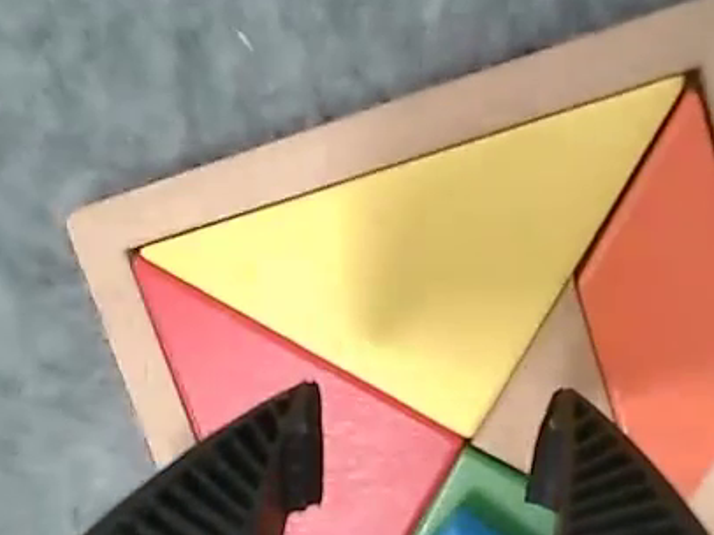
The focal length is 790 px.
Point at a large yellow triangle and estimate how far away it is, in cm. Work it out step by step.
Pixel: (417, 271)
Endpoints: (411, 163), (488, 405)
Size in the image = sqrt((488 - 411)^2 + (405 - 163)^2) = 254 px
Physical size ≈ 4.4 cm
Distance from the camera = focal length * physical size / size in the image = 790 * 4.4 / 254 = 13.7 cm
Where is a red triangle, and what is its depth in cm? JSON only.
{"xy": [387, 456], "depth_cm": 14.2}
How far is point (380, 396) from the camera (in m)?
0.140
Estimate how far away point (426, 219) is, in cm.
13.2
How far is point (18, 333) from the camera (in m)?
0.164
